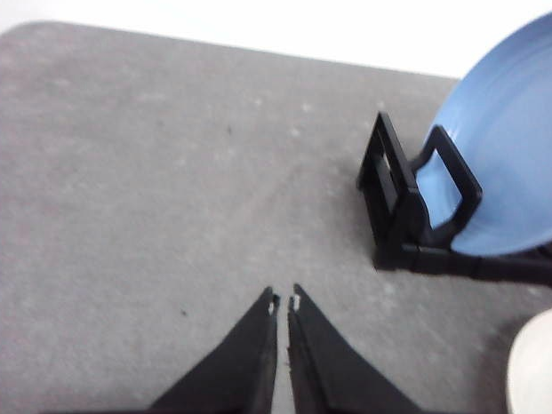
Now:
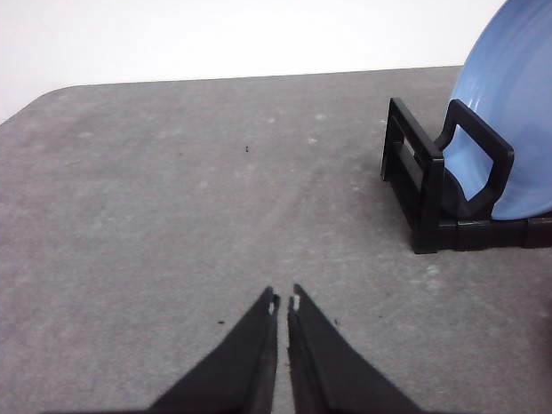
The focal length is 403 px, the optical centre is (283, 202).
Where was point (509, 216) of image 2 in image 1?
[467, 251]
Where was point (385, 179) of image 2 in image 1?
[359, 188]
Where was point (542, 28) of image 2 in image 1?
[533, 75]
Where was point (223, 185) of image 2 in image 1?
[202, 166]
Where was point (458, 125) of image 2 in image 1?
[436, 150]
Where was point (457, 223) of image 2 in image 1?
[418, 248]
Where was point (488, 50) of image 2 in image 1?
[479, 82]
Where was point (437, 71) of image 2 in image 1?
[426, 79]
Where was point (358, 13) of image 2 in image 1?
[362, 6]
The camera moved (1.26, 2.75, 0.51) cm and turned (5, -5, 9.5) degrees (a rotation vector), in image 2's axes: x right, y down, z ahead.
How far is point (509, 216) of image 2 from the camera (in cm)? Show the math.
Same point in image 1: (467, 251)
Lens distortion: small
With the camera's turn undone = (467, 251) rotated by (-5, 5, -9.5) degrees = (523, 254)
Disparity in y = 254 − 216 = 38 px
Pixels from centre = 254 − 202 = 52 px
Depth = (focal length × move down − pixels from centre × move ahead) ÷ disparity = (403 × 2.75 − 52 × 0.51) ÷ 38 = (1108.25 − 26.52) ÷ 38 = 1081.73 ÷ 38 = 28.5 cm
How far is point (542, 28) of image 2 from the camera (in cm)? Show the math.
Same point in image 1: (533, 75)
Lens distortion: small
With the camera's turn undone = (533, 75) rotated by (-5, 5, -9.5) degrees = (553, 63)
Disparity in y = 63 − 28 = 35 px
Pixels from centre = 63 − 202 = -139 px
Depth = (focal length × move down − pixels from centre × move ahead) ÷ disparity = (403 × 2.75 − (-139) × 0.51) ÷ 35 = (1108.25 − (-70.89)) ÷ 35 = 1179.14 ÷ 35 = 33.7 cm
